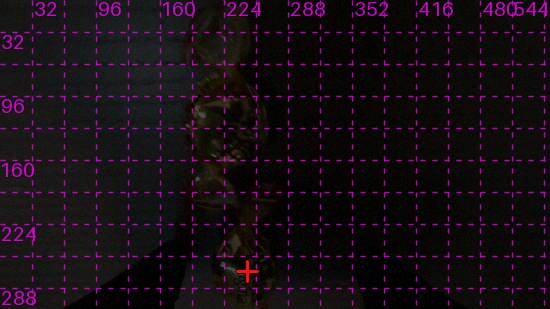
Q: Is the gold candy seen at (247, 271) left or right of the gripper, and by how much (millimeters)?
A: Left 8 mm
